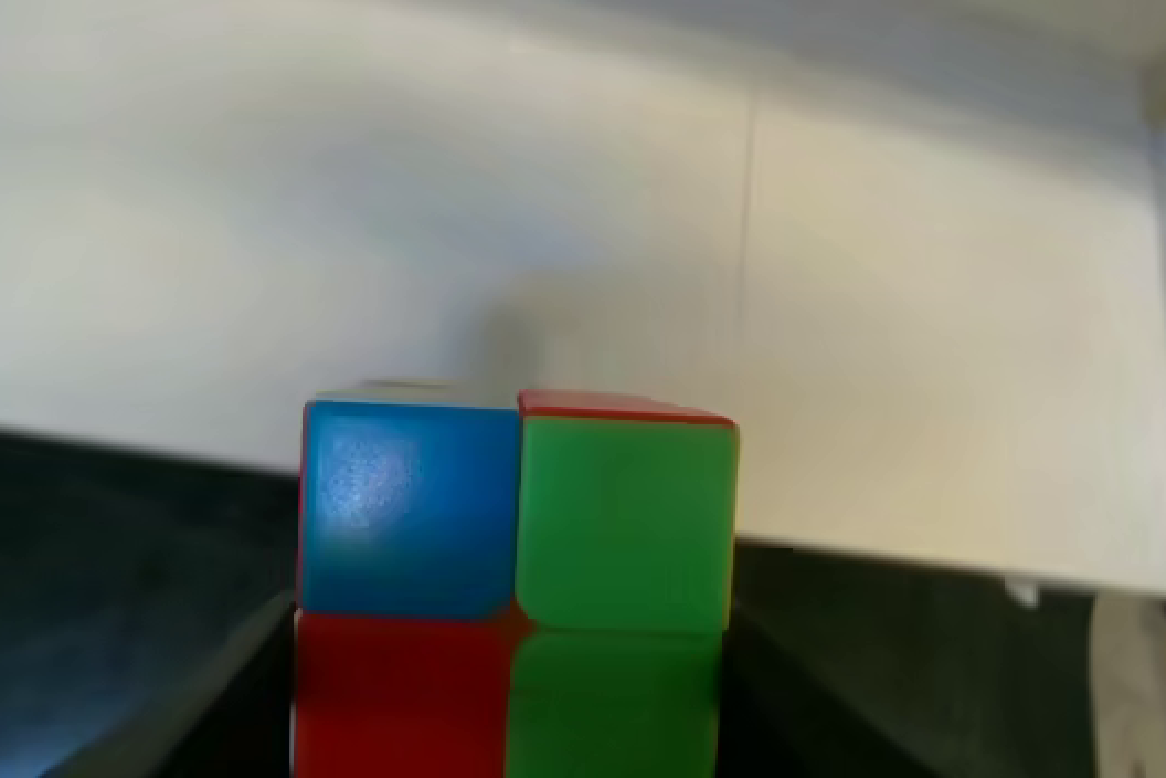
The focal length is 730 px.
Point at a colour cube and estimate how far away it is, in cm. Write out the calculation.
Position in the image: (517, 524)
Edge pixels: (298, 579), (726, 594)
Size in the image = √((726 - 298)² + (594 - 579)²) = 428 px
Actual size ≈ 4.7 cm
Depth = focal length × actual size / size in the image = 730 × 4.7 / 428 = 8.0 cm
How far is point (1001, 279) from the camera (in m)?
0.241
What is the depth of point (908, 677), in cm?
29.6
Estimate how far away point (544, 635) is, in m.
0.079
